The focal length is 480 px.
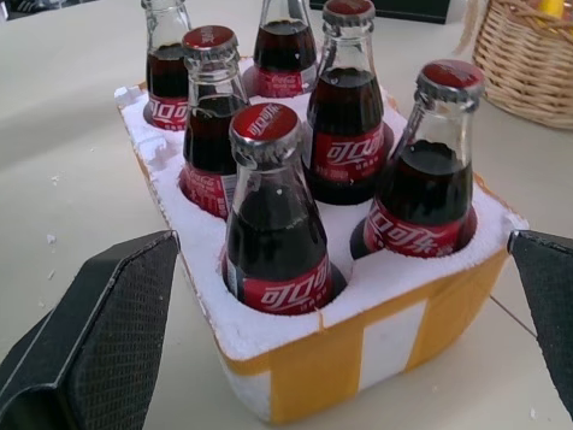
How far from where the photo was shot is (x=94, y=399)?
6.1 centimetres

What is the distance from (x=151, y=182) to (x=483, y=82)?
19.4 cm

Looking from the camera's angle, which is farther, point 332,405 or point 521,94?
point 521,94

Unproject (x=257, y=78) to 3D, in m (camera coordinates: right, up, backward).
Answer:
(-0.022, 0.103, -0.359)

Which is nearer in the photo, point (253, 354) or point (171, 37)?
point (253, 354)

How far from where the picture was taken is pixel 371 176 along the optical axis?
0.30 m

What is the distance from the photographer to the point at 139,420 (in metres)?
0.07

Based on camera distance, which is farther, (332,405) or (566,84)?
(566,84)

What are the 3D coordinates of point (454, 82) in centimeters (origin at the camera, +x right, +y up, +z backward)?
(7.0, 5.5, -20.0)

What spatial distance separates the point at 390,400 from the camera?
0.28 m

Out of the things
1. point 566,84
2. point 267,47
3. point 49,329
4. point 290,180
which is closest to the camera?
point 49,329

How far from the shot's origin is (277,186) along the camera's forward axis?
187 millimetres

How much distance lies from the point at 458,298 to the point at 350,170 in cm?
9.8

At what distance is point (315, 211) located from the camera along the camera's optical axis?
8.27 inches

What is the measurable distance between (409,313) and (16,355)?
0.20m

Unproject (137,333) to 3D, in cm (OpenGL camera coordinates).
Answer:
(-2.4, -1.9, -7.7)

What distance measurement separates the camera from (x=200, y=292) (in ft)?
0.75

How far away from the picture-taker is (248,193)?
19.2 cm

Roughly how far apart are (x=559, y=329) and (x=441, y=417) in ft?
0.71

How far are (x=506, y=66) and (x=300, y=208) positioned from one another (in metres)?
0.37

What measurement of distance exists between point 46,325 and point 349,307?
0.17 m

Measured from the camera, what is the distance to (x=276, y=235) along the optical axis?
0.20 meters

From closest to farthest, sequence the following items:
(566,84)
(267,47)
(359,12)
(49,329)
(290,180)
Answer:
(49,329) < (290,180) < (359,12) < (267,47) < (566,84)
